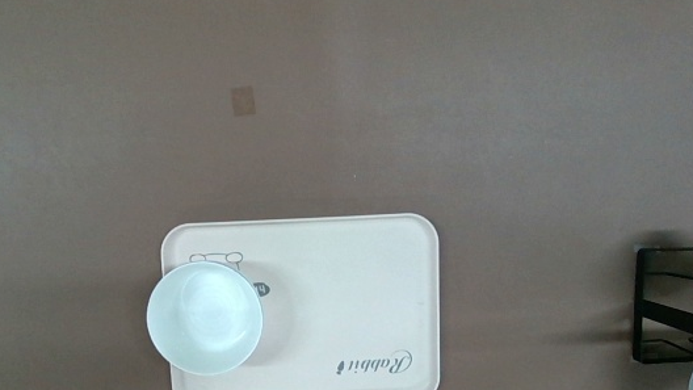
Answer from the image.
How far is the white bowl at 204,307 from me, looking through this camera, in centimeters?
56.2 cm
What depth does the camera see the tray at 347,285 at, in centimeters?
57.2 cm
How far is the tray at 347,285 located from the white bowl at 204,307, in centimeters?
16.1 cm
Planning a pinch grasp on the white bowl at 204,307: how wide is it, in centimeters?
11.8 cm
